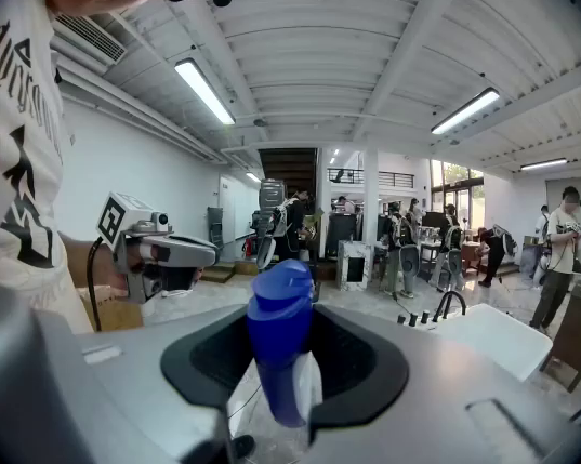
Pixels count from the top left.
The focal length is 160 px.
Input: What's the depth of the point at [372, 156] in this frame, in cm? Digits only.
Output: 281.6
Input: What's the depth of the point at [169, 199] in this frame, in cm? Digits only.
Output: 250.1
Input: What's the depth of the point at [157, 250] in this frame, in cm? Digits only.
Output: 17.7
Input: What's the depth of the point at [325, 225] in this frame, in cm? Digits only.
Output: 338.0
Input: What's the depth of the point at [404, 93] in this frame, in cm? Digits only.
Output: 150.3
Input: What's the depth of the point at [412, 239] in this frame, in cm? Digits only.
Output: 213.0
